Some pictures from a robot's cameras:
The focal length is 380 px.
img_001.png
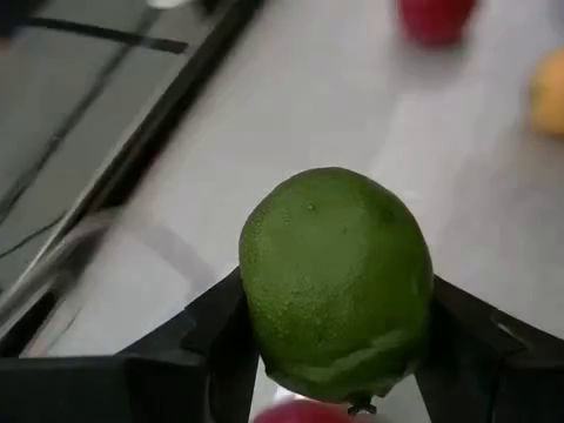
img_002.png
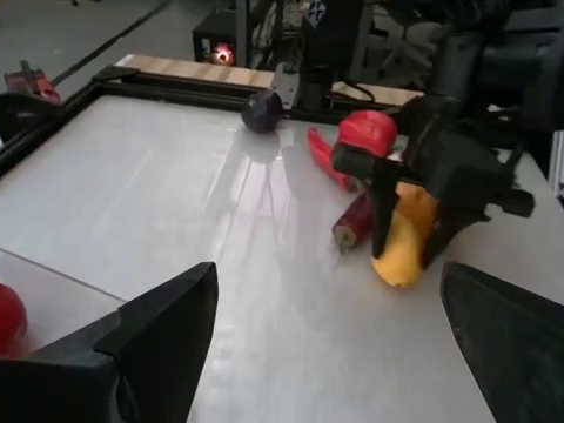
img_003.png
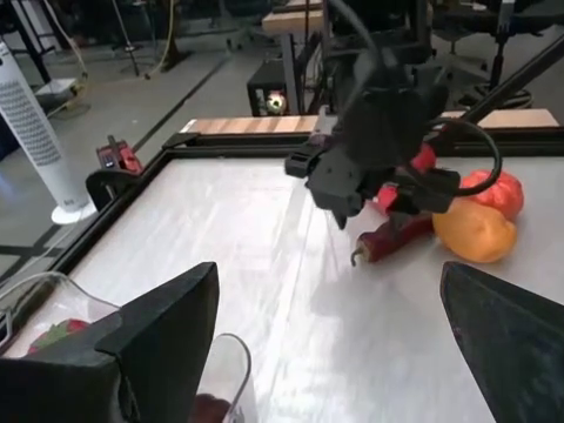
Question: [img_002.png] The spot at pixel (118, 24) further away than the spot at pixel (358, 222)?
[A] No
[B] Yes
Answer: [B]

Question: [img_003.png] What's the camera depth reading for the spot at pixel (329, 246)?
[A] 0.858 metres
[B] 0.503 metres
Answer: [B]

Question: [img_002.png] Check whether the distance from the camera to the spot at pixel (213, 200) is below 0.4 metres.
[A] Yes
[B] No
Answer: [B]

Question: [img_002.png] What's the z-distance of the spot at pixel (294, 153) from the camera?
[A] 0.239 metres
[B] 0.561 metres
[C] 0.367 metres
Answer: [B]

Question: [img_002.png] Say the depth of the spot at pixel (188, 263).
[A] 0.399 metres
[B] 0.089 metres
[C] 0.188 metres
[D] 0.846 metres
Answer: [A]

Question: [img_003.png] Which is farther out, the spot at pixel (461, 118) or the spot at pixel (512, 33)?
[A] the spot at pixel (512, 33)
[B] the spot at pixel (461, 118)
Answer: [A]

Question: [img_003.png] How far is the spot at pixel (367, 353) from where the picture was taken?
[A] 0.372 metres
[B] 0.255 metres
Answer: [A]

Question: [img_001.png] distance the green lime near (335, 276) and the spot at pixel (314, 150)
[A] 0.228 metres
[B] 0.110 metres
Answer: [A]

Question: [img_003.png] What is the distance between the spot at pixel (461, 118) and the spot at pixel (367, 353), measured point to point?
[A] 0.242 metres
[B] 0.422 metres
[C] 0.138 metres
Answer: [B]

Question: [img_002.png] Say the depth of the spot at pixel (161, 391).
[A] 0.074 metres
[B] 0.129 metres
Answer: [A]

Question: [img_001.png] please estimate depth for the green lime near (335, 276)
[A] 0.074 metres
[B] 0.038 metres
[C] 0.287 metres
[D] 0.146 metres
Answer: [A]

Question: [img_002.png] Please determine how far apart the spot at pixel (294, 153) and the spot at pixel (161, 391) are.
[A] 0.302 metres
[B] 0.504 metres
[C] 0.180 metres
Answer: [B]

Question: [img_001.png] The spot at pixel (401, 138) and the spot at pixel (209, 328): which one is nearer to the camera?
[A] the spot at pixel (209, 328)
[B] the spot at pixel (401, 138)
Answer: [A]

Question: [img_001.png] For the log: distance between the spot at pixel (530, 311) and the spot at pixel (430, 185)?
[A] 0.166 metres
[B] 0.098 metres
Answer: [B]

